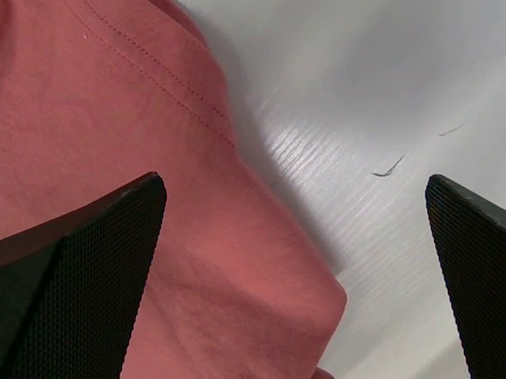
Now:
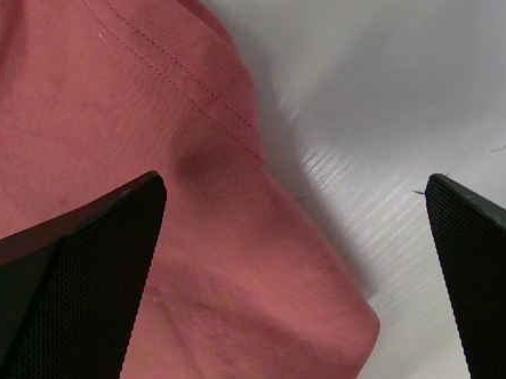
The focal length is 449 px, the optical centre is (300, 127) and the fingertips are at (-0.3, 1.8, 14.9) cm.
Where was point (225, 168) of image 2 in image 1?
[202, 155]
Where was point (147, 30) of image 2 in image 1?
[129, 32]
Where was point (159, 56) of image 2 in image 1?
[139, 55]
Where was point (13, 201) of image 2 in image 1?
[3, 192]
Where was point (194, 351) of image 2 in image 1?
[177, 326]
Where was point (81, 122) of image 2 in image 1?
[68, 117]
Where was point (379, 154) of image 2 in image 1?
[341, 141]
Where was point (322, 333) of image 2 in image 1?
[294, 306]
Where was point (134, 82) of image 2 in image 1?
[117, 79]
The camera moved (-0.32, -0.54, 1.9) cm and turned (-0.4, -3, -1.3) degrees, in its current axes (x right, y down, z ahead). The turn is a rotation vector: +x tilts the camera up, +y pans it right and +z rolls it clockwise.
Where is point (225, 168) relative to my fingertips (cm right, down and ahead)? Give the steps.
Match in image 1: (202, 155)
Lens distortion: small
Without the rotation = (202, 155) rotated by (0.4, 3, 1.3) degrees = (226, 150)
Shift in y = 150 - 168 = -18 px
Pixels from centre = 150 - 127 = 23 px
Depth = (focal length * move down - pixels from centre * move ahead) / shift = (449 * (-0.54) - 23 * 1.9) / (-18) = (-242.46 - 43.7) / (-18) = -286.16 / (-18) = 15.9 cm
Right of the camera = (x - centre x) * depth / focal length = (225 - 300) * 15.9 / 449 = -2.7 cm
Down from the camera = (y - centre y) * depth / focal length = (168 - 127) * 15.9 / 449 = 1.5 cm
From the fingertips = (right, down, depth) - fingertips = (-2.7, 1.5, 15.9) - (-0.3, 1.8, 14.9) = (-2.4, -0.3, 1.0) cm
Is that point where the fingertips would close? maybe
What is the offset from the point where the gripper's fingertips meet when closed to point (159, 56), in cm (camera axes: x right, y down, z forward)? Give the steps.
Match in image 1: (139, 55)
Lens distortion: small
Without the rotation = (139, 55) rotated by (0.4, 3, 1.3) degrees = (167, 50)
Shift in x = 167 - 159 = 8 px, too small to triangulate
Depth by eye: about 14.8 cm
Right of the camera = (x - centre x) * depth / focal length = (159 - 300) * 14.8 / 449 = -4.6 cm
Down from the camera = (y - centre y) * depth / focal length = (56 - 127) * 14.8 / 449 = -2.3 cm
From the fingertips = (right, down, depth) - fingertips = (-4.6, -2.3, 14.8) - (-0.3, 1.8, 14.9) = (-4.3, -4.1, -0.1) cm
Is that point where the fingertips would close? no
